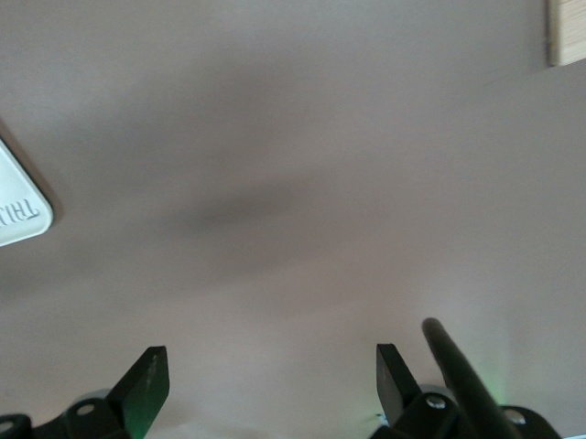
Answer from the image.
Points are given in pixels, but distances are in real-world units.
**Measure the straight-line distance from the point at x=195, y=129 to the point at x=219, y=189. A rough figure will do.**
approx. 7 cm

**Calculate the distance from the point at x=246, y=311 to the point at x=387, y=41. A rough figure will do.**
approx. 38 cm

**How far away does the point at x=430, y=279 sit from the point where this was shot? A rough figure will do.**
approx. 48 cm

